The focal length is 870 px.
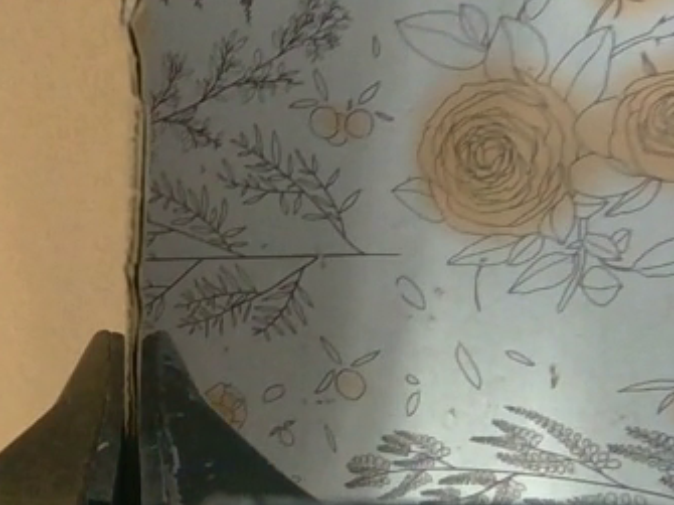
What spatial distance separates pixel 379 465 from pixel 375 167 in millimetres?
87

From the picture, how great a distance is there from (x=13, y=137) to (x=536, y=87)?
0.145m

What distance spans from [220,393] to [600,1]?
15.5 centimetres

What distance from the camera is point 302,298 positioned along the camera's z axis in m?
0.266

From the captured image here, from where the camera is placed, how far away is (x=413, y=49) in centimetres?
24.6

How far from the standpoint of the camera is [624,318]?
0.770 ft

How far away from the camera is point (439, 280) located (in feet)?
0.823

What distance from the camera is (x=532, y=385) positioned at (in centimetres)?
24.5

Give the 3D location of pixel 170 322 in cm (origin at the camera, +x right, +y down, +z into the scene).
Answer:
(-5.6, 2.3, 28.6)

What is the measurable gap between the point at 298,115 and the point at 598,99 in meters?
0.079

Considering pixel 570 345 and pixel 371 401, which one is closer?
pixel 570 345

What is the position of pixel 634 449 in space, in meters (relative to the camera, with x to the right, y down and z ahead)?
(0.071, 0.049, 0.238)

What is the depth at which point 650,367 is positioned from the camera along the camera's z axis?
9.20 inches

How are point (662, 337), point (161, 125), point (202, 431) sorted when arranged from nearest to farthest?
point (202, 431)
point (662, 337)
point (161, 125)

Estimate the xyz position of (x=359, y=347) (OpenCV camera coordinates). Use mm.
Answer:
(5, 27, 262)

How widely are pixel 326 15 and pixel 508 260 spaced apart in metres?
0.085

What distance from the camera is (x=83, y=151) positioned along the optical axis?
0.747 ft

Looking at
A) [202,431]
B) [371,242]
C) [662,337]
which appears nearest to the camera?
[202,431]

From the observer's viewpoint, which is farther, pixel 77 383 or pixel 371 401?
pixel 371 401

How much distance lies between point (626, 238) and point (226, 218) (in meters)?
0.111

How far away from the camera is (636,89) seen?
0.746ft

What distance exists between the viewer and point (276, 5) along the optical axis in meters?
0.258

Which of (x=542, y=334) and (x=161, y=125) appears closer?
(x=542, y=334)
